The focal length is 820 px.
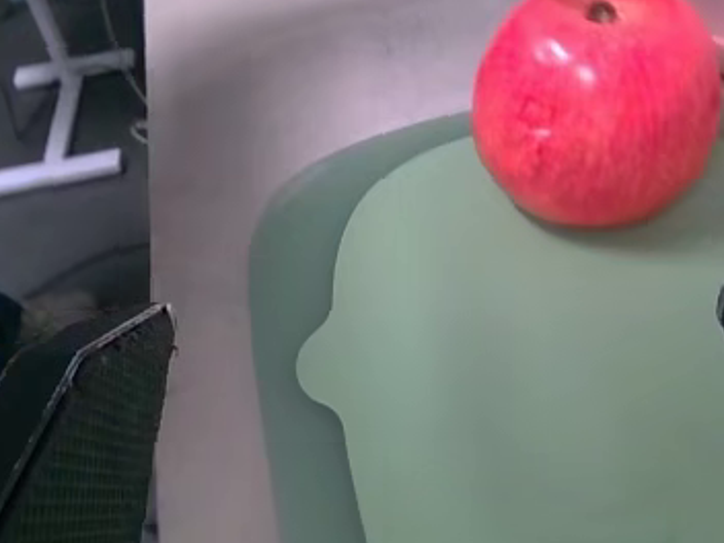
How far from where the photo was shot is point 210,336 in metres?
0.260

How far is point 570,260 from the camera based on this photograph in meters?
0.257

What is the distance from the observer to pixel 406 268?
0.867ft

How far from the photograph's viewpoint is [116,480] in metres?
0.079

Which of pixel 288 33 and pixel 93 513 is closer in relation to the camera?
pixel 93 513

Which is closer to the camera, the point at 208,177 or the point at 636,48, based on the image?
the point at 636,48

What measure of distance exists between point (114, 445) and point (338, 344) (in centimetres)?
16.9

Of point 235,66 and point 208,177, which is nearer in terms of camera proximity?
point 208,177

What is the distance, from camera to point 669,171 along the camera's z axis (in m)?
0.237

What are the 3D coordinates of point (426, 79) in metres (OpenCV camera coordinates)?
(0.028, -0.083, 0.351)

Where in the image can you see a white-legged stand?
[62,124]

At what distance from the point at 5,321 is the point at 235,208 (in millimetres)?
970

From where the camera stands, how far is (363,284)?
10.32 inches

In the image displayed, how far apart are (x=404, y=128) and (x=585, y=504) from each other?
0.173 metres

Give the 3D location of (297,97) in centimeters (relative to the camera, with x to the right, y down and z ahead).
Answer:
(-2.8, -7.6, 35.7)

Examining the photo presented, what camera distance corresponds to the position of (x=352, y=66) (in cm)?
36.9

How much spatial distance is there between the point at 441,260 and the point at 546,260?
3.3 cm

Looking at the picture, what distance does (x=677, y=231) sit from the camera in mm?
258
